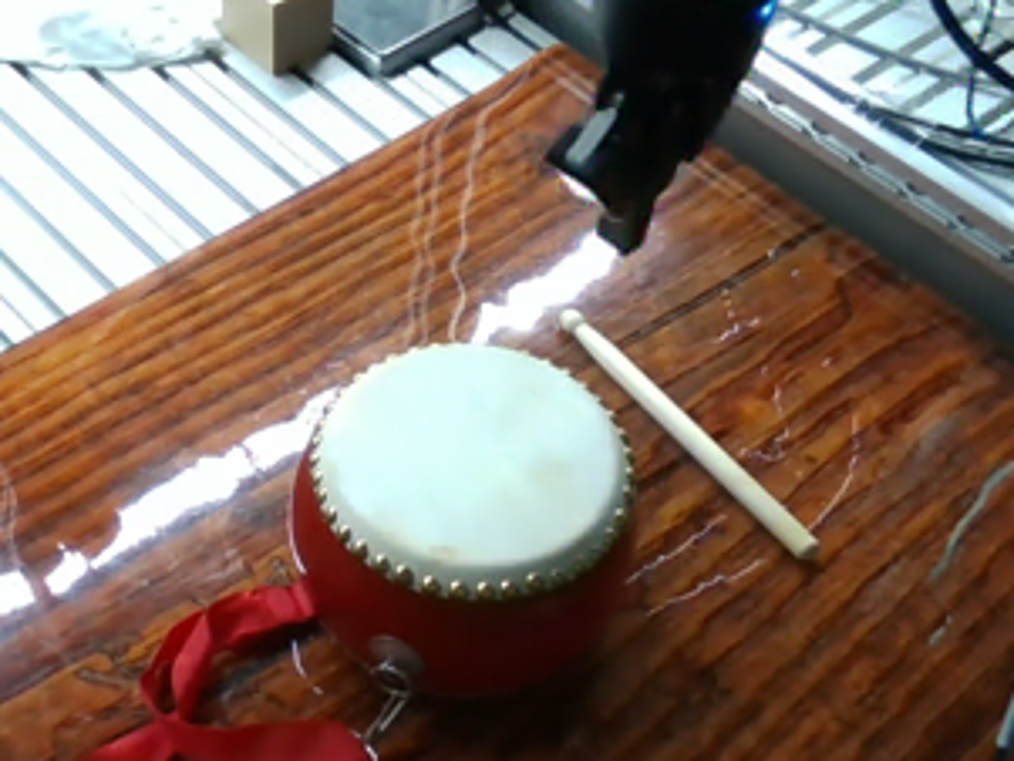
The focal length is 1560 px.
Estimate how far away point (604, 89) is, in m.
0.676
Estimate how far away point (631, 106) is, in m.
0.670
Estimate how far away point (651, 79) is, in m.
0.665
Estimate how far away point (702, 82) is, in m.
0.693
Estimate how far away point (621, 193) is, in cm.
71.4
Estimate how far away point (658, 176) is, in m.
0.738
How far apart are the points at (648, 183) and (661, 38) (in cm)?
9.7
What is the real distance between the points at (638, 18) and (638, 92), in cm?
3.4
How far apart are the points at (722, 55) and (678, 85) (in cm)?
4.3
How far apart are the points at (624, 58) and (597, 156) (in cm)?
4.2
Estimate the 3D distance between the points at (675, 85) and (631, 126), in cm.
2.7
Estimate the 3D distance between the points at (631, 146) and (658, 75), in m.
0.051
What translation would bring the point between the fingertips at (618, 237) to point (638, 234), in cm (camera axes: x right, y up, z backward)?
0.8, -0.1, 1.4
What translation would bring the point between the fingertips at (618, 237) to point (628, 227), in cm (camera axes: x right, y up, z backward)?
0.2, 0.1, 1.8
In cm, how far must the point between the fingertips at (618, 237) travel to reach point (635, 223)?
2.4
